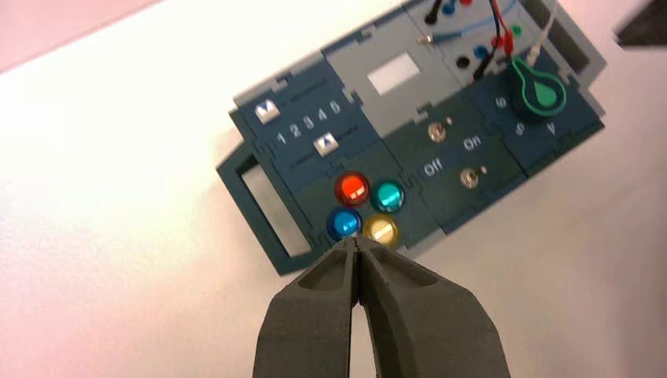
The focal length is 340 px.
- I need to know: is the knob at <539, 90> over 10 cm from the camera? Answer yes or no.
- yes
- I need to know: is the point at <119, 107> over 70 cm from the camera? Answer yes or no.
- no
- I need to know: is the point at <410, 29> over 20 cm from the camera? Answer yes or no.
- yes
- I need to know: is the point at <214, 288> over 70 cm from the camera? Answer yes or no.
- no
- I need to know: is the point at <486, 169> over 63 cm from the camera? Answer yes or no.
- no
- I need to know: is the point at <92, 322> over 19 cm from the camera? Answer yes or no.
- yes
